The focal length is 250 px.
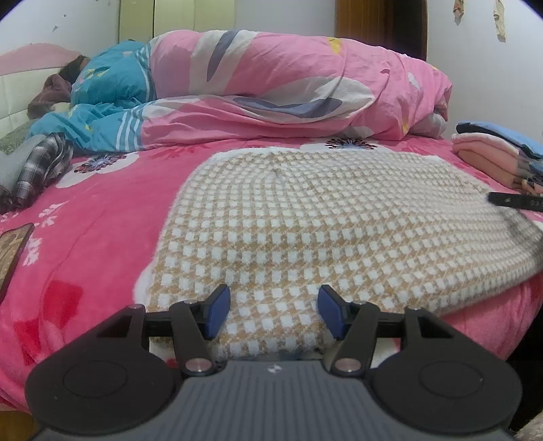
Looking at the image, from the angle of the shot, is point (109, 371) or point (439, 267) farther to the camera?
point (439, 267)

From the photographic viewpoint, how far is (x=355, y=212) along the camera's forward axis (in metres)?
0.21

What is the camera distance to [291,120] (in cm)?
53.7

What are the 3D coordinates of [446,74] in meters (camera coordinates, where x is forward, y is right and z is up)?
(1.397, 1.414, 1.292)

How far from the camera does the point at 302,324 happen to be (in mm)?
135

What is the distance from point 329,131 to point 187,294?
546mm

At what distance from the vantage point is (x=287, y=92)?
0.52m

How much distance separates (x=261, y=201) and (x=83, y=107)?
84.0cm

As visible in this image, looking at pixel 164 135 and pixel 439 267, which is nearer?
pixel 439 267

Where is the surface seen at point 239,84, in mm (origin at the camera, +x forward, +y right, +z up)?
(525, -79, 349)

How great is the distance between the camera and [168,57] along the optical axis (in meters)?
0.53

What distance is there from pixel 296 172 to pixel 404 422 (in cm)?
26.7

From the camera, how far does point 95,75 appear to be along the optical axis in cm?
61.6

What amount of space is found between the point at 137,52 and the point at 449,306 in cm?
111.6

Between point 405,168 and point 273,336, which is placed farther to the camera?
point 405,168

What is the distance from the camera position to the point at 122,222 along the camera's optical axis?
0.25 meters

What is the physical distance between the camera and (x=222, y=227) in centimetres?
18.7

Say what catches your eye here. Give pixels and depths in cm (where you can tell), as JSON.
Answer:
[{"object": "pink bed sheet", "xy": [101, 221], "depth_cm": 25.8}, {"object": "beige-and-white checked knit garment", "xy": [305, 221], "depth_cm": 20.1}, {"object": "plaid garment", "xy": [37, 169]}, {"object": "heaped pink floral quilt", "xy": [288, 84], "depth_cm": 51.0}]
